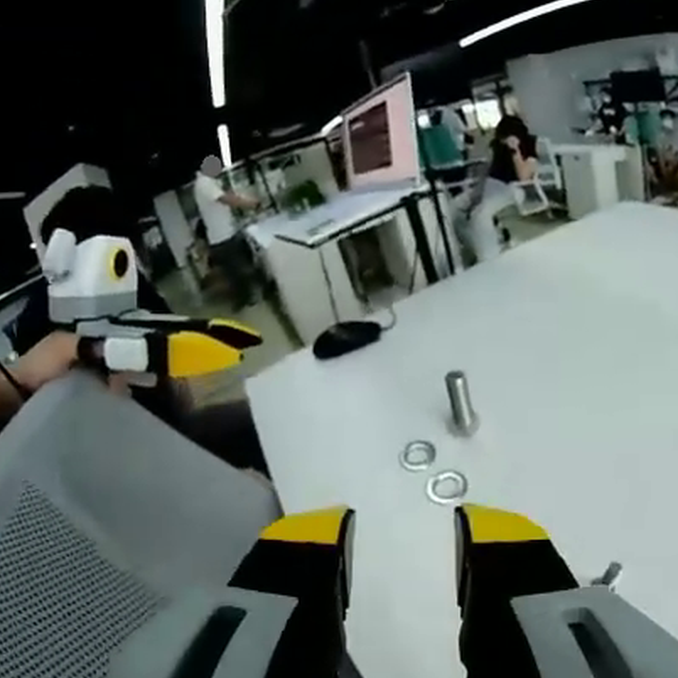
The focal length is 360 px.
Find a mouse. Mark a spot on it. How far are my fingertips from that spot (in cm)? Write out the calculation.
Where the fingertips would meet: pixel (419, 494), depth ≈ 12.8 cm
Mouse: pixel (353, 334), depth ≈ 54.6 cm
Ahead = object depth − fingertip depth = 54.6 − 12.8 = 41.8 cm
Right of the fingertips ≈ -6.7 cm
Down from the fingertips ≈ -7.8 cm
Distance = √(ahead² + right² + down²) = √(41.8² + (-6.7)² + (-7.8)²) = 43.0 cm
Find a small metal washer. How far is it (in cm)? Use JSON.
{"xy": [451, 481], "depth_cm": 29.8}
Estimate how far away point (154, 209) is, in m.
3.739
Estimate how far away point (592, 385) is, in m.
0.340
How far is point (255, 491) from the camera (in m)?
0.325
